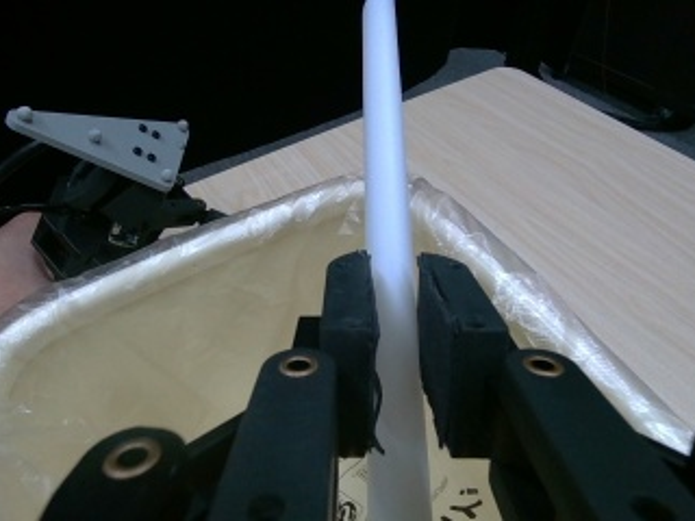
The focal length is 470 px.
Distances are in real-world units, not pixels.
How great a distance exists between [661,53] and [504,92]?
3.832 feet

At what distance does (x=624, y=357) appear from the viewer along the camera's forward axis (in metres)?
0.289

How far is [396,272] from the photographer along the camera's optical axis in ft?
0.365

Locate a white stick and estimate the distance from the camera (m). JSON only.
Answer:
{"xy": [387, 176], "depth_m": 0.131}

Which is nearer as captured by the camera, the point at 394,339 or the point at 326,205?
the point at 394,339

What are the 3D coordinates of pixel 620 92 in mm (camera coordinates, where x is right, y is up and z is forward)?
(847, 524, 1447)

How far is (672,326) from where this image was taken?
11.86 inches

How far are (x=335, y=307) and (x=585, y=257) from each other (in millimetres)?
316

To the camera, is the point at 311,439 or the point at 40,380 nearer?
the point at 311,439

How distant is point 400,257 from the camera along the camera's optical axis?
0.375 feet

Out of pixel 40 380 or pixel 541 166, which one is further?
pixel 541 166

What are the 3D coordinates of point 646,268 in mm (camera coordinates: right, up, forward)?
(214, -5, 334)

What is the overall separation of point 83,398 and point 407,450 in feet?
0.413

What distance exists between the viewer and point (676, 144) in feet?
4.657

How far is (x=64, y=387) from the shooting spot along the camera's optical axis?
0.155 m

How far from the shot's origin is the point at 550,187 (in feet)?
1.296

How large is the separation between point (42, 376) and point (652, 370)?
312 mm

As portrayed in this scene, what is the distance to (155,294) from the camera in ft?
0.547
